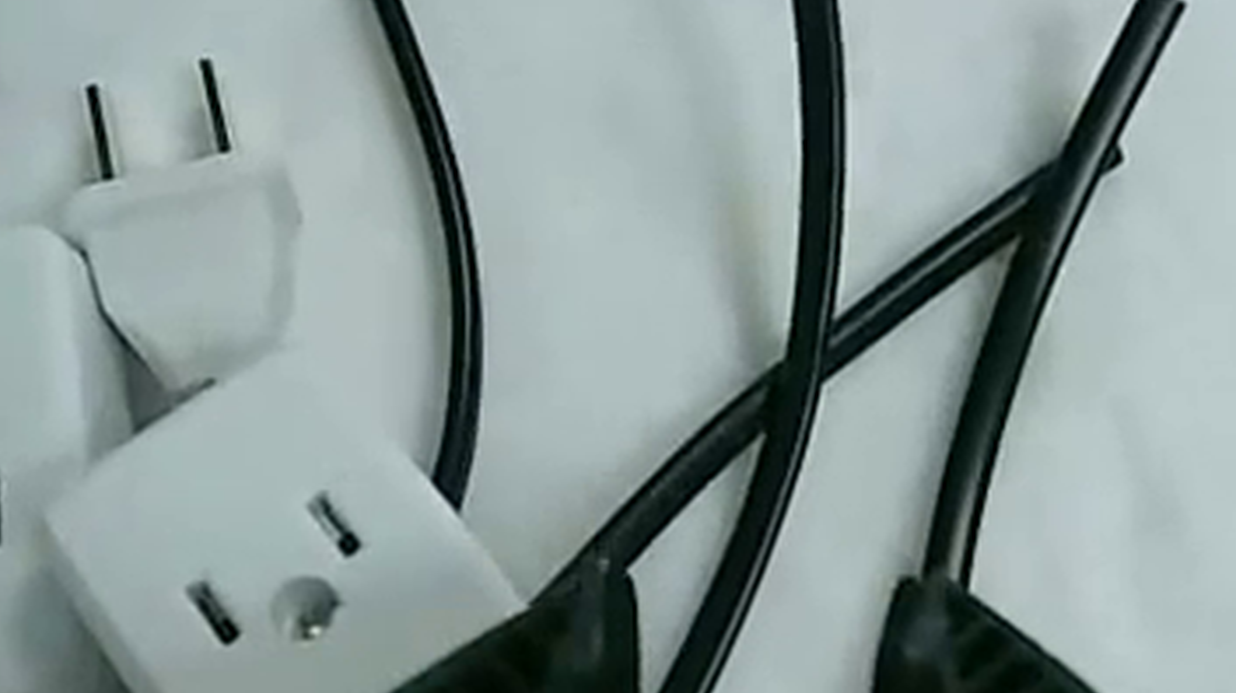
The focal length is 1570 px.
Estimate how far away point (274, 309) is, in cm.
17.1
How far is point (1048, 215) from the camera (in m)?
0.181
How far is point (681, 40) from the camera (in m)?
0.190
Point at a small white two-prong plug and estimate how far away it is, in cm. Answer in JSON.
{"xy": [183, 264], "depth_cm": 16.9}
